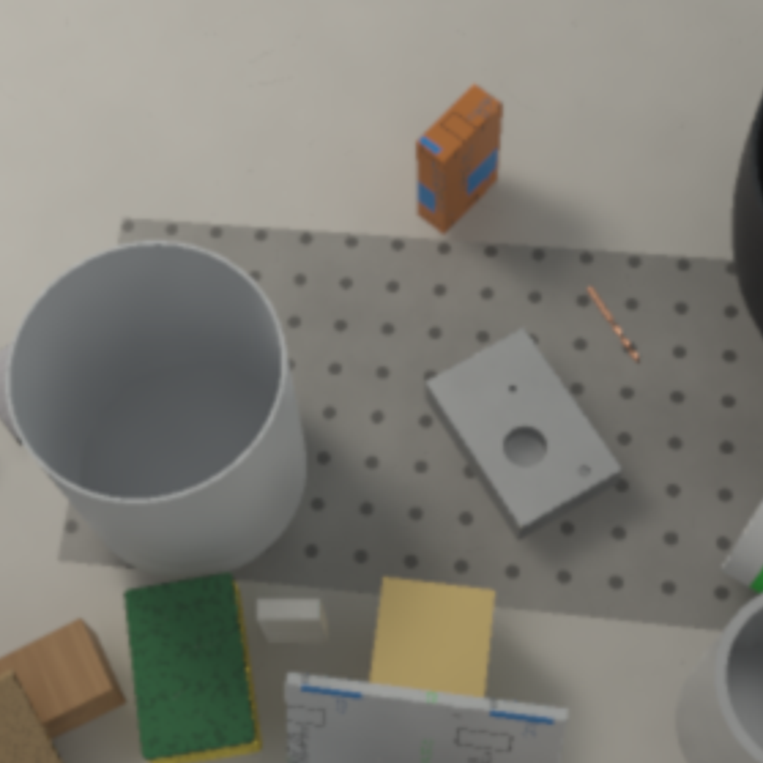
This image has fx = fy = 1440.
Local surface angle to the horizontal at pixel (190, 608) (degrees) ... 0
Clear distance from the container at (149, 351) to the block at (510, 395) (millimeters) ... 71
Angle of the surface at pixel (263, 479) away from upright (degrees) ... 1
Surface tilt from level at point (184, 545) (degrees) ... 89
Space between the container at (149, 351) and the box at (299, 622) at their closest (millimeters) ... 35
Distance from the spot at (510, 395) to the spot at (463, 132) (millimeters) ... 141
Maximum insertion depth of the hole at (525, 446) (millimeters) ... 14
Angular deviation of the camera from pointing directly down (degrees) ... 23
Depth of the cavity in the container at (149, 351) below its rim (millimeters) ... 139
